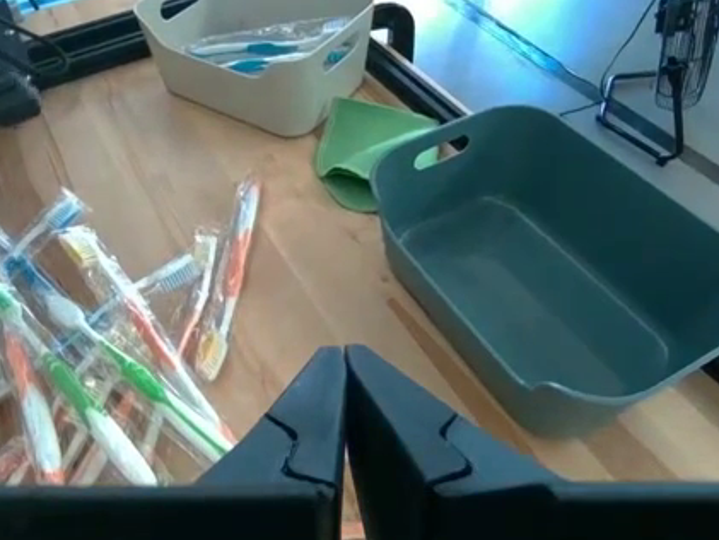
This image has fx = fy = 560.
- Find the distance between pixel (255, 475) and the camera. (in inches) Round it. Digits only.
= 2
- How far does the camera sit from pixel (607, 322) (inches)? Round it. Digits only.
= 15
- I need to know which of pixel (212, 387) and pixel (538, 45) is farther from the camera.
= pixel (538, 45)
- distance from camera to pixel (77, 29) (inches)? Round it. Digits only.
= 23
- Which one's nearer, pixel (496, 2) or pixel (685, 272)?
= pixel (685, 272)
